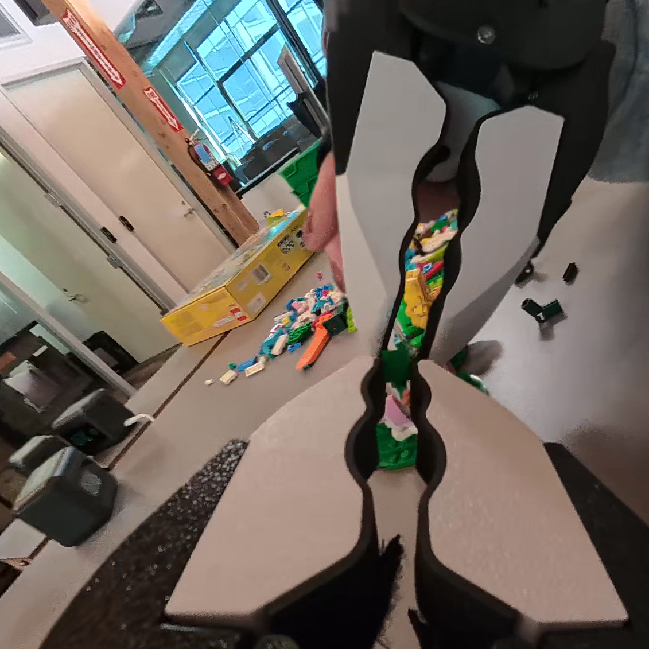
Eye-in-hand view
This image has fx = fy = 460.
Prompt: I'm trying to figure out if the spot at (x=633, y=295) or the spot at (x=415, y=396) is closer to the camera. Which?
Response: the spot at (x=415, y=396)

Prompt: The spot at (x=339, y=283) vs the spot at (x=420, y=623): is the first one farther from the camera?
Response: yes

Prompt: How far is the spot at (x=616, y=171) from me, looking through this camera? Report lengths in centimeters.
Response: ~25.5 cm

